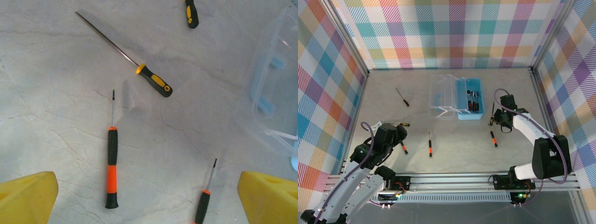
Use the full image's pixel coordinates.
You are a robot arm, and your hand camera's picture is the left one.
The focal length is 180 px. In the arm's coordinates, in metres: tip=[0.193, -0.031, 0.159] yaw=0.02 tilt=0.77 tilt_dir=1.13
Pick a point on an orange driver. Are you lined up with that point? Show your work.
Orange driver: pixel (111, 168)
Going straight down, the gripper lands at: (100, 165)
Error right in the image ~ 0.012 m
Error up in the image ~ -0.003 m
Image right, in the arm's axes = (cos(yaw), sin(yaw)) = (cos(0.02), sin(0.02)) = (1.000, 0.020)
Image up, in the arm's axes = (-sin(yaw), cos(yaw)) = (-0.020, 1.000)
Move = error right * image right + error up * image up = 0.012 * (1.000, 0.020) + (-0.003) * (-0.020, 1.000) = (0.012, -0.003) m
Goal = tip + move = (0.193, -0.031) + (0.012, -0.003) = (0.205, -0.034) m
Length of the move = sqrt(0.012**2 + (-0.003)**2) = 0.012 m
Lined up (within 0.02 m)? 0.012 < 0.02, so yes
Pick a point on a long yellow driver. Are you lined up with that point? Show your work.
Long yellow driver: pixel (153, 82)
Going straight down, the gripper lands at: (100, 165)
Error right in the image ~ 0.067 m
Error up in the image ~ 0.113 m
Image right, in the arm's axes = (cos(yaw), sin(yaw)) = (cos(0.02), sin(0.02)) = (1.000, 0.020)
Image up, in the arm's axes = (-sin(yaw), cos(yaw)) = (-0.020, 1.000)
Move = error right * image right + error up * image up = 0.067 * (1.000, 0.020) + 0.113 * (-0.020, 1.000) = (0.065, 0.114) m
Goal = tip + move = (0.193, -0.031) + (0.065, 0.114) = (0.258, 0.083) m
Length of the move = sqrt(0.065**2 + 0.114**2) = 0.131 m
Lined up (within 0.02 m)? 0.131 >= 0.02, so no
